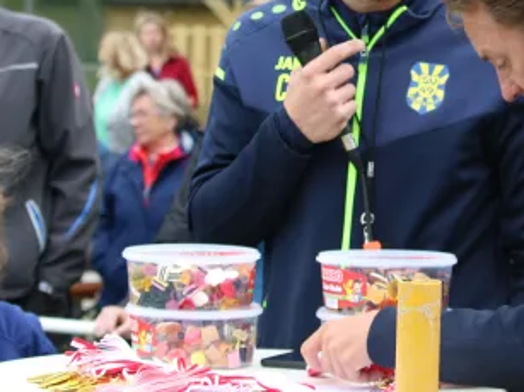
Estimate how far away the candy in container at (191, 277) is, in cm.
272.9
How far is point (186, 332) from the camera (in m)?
2.719
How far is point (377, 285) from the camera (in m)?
2.658
